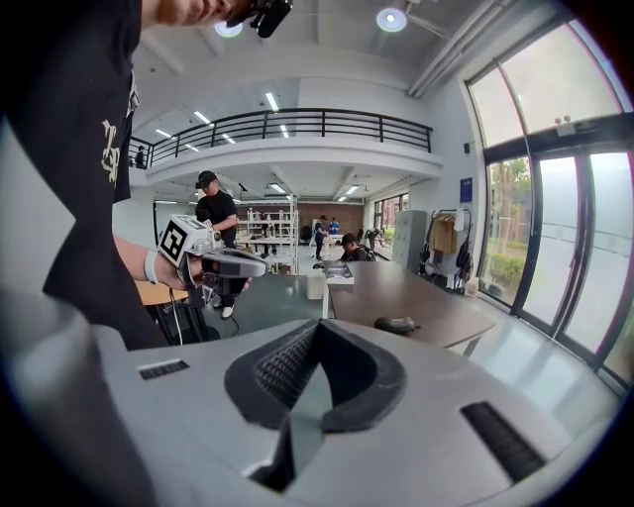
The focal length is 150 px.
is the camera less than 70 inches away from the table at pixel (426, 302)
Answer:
yep
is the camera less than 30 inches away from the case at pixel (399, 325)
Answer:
yep
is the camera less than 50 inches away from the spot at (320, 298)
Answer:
nope
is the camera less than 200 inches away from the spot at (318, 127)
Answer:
yep
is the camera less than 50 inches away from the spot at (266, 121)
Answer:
nope
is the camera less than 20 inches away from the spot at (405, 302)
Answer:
nope
